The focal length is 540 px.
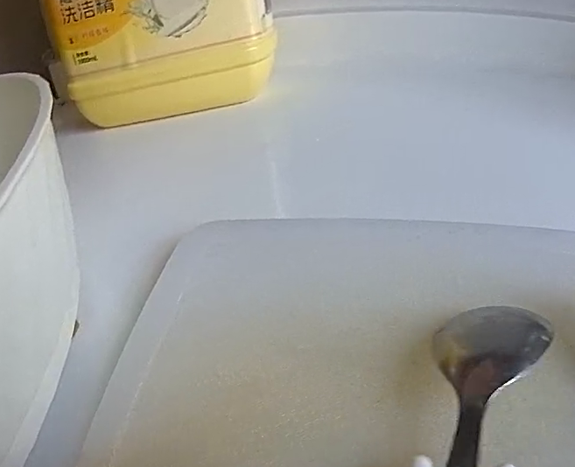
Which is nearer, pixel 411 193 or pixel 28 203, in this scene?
pixel 28 203

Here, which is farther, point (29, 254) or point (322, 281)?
point (322, 281)

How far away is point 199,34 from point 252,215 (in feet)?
0.437

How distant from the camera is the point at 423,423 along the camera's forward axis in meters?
0.128

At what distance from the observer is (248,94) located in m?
0.327

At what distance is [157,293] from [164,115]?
0.175 m

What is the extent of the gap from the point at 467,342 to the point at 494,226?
59mm

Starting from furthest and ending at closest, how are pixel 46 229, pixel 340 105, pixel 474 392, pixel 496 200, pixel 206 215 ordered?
pixel 340 105 > pixel 206 215 > pixel 496 200 > pixel 46 229 > pixel 474 392

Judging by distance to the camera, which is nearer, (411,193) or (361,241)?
(361,241)

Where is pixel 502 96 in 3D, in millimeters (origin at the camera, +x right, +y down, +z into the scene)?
(122, -87, 297)

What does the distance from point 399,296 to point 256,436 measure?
0.209 feet

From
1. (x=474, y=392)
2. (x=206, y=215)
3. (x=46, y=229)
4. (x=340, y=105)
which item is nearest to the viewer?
(x=474, y=392)

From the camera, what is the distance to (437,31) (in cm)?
33.7

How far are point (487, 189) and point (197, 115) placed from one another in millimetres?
187

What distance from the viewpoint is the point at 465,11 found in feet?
1.071

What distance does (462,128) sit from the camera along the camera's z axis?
0.268 metres

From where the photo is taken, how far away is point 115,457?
139 millimetres

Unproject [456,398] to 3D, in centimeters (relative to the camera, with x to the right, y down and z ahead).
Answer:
(4.4, 4.3, 13.2)

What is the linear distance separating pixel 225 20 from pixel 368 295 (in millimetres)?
201

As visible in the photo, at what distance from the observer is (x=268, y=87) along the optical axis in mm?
346

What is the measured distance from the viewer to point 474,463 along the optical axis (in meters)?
0.114

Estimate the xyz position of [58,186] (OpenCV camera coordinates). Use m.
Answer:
(-0.083, -0.021, 0.183)

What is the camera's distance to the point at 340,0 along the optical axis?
1.143ft
